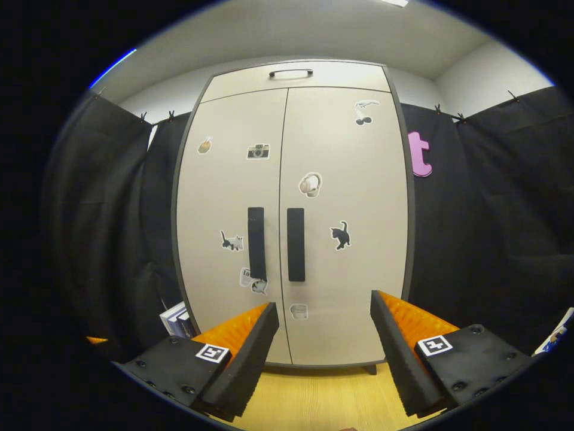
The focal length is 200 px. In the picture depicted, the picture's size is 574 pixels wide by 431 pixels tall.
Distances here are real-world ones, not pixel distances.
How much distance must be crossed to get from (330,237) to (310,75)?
457 millimetres

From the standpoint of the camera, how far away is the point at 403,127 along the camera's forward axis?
0.331 m

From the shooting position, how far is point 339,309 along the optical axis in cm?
35.4

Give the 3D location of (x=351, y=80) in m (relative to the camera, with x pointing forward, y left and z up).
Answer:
(0.348, -0.140, 0.390)

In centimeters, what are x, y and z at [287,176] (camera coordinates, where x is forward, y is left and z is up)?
(36.9, 0.1, 8.7)

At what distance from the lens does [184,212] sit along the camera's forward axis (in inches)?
16.05

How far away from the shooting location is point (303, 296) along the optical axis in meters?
0.366

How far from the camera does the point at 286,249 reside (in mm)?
368

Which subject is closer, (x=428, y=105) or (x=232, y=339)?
(x=232, y=339)

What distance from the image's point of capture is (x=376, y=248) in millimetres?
341

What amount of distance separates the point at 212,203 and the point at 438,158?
122.6cm

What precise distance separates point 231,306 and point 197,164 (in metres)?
0.382

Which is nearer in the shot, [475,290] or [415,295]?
[475,290]

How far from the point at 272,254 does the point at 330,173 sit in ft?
0.703

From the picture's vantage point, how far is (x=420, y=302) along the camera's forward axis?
858mm

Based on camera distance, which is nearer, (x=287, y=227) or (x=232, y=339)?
(x=232, y=339)

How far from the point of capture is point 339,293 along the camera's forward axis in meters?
0.354

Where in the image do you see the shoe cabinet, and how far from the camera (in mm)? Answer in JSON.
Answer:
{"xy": [292, 221], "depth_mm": 336}
